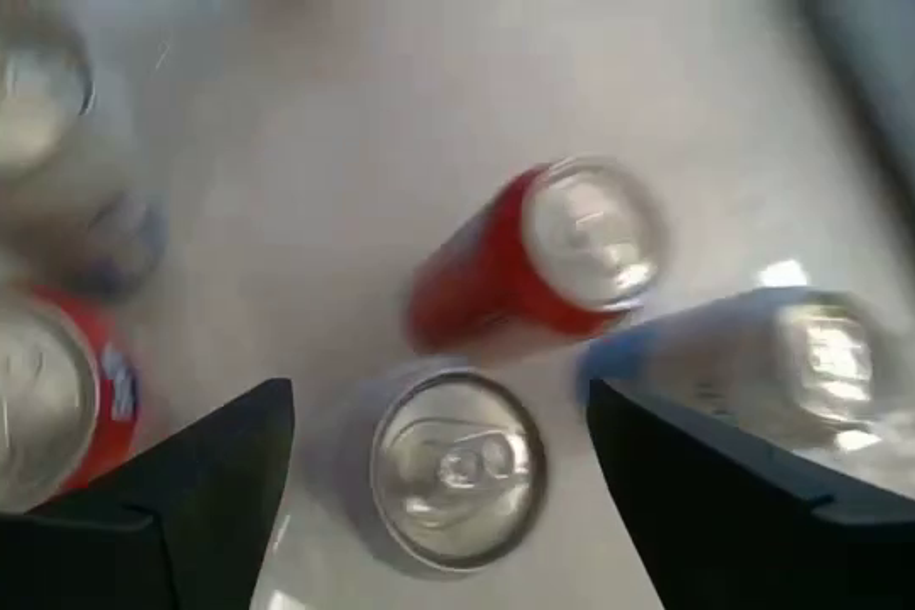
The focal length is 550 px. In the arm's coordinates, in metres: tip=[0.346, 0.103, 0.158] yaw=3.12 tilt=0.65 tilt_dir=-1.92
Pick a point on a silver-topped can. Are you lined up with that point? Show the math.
Silver-topped can: at (458, 466)
Going straight down, the gripper lands at: (392, 412)
Offset right in the picture ≈ 0.019 m
Offset up in the picture ≈ -0.015 m
Picture right, in the arm's axes = (cos(yaw), sin(yaw)) = (cos(3.12), sin(3.12)) = (-1.000, 0.022)
Picture up, in the arm's axes = (-sin(yaw), cos(yaw)) = (-0.022, -1.000)
Move = offset right * picture right + offset up * picture up = 0.019 * (-1.000, 0.022) + (-0.015) * (-0.022, -1.000) = (-0.019, 0.015) m
Target = tip + move = (0.346, 0.103) + (-0.019, 0.015) = (0.327, 0.118) m
Length of the move = sqrt((-0.019)^2 + 0.015^2) = 0.024 m
Lined up (within 0.02 m)? 0.024 >= 0.02, so no
